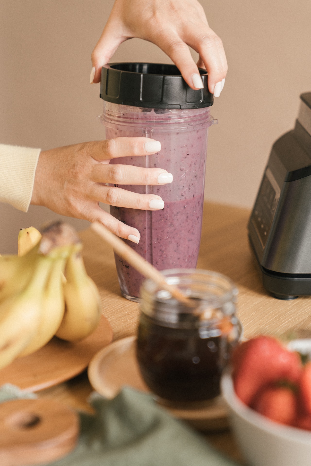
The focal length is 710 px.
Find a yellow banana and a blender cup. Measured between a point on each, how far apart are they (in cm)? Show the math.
Yellow banana: pixel (50, 305), depth ≈ 56.8 cm
Blender cup: pixel (178, 156), depth ≈ 71.9 cm
Difference across the image ≈ 17.3 cm
Depth difference = 71.9 - 56.8 = 15.1 cm
Straight-line distance = √(difference across the image² + depth difference²) = √(17.3² + 15.1²) = 23.0 cm
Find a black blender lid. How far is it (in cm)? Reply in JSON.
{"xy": [152, 86], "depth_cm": 67.4}
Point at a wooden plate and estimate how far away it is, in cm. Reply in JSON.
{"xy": [128, 374], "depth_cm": 57.7}
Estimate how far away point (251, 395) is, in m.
0.481
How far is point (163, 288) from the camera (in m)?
0.551
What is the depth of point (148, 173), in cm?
70.8
